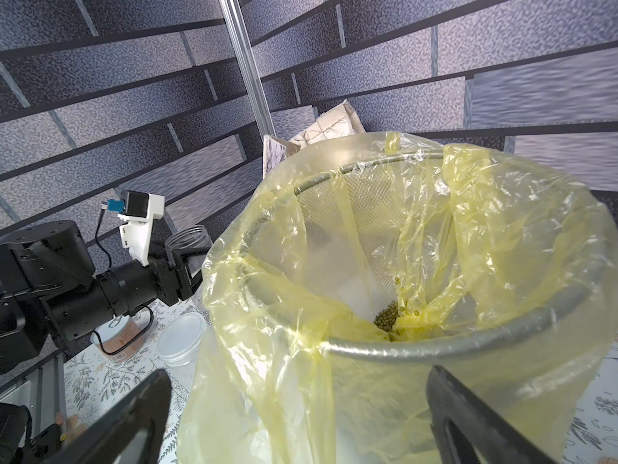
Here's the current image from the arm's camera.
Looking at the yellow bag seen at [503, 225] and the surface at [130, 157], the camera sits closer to the yellow bag seen at [503, 225].
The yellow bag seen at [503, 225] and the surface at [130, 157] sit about 72.3 centimetres from each other.
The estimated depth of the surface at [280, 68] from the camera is 70.6 centimetres.
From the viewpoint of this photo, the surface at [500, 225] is 22.1 centimetres away.
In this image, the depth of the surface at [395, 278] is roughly 34.7 centimetres.
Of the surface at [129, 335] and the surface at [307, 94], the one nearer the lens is the surface at [129, 335].
